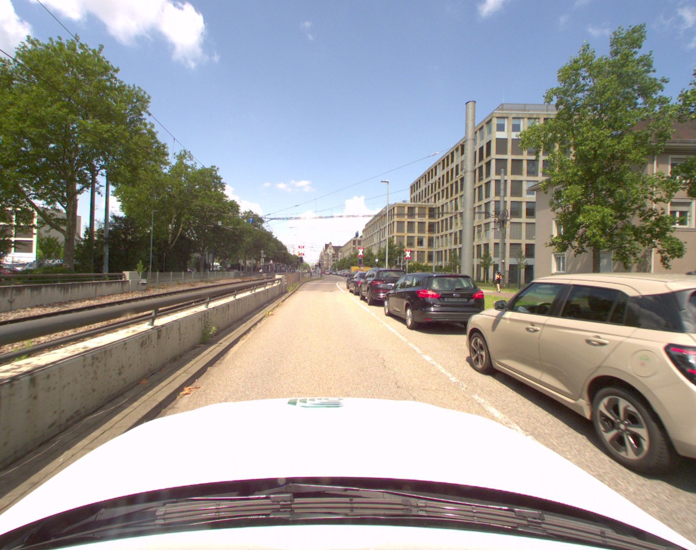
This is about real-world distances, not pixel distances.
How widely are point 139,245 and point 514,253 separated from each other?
59544mm

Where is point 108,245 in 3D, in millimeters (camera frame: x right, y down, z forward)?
(-25061, -3023, 33148)

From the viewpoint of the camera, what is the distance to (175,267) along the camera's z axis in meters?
49.9

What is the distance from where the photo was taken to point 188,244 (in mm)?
55871

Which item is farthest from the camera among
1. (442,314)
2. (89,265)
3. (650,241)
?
(89,265)

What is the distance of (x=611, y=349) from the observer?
3039mm

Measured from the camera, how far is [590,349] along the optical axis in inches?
128

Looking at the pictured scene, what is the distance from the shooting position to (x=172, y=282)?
26.6 meters

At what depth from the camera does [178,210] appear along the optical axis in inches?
1998

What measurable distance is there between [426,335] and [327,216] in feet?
84.6

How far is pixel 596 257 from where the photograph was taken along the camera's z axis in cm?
2301

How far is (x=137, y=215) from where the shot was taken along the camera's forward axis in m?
39.5

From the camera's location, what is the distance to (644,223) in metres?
23.2

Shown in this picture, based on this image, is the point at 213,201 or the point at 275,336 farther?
the point at 213,201

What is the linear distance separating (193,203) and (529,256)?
56.7 metres

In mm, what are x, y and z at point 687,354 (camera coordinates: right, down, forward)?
(2283, 531, 2639)

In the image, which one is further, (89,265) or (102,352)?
(89,265)

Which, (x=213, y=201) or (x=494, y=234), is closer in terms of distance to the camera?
(x=213, y=201)

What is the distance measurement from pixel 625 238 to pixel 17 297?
3462 centimetres

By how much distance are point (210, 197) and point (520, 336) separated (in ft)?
159

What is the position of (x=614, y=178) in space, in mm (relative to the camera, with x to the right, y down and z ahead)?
(16664, -6060, 23756)

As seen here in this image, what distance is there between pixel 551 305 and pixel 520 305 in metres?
0.90

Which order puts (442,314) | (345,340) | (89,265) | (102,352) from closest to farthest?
(102,352) < (345,340) < (442,314) < (89,265)
